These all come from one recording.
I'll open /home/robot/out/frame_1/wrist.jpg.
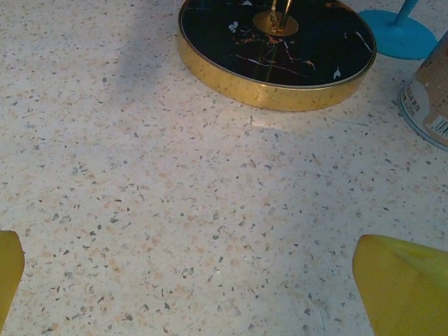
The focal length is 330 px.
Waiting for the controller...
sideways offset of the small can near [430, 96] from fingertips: right: 6 inches
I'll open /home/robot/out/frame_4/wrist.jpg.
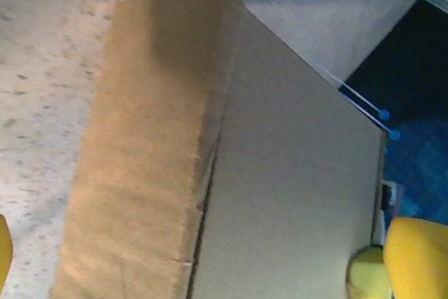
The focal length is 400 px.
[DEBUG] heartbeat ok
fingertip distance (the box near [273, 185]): 3 inches
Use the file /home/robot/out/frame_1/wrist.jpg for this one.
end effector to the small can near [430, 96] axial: 5 inches
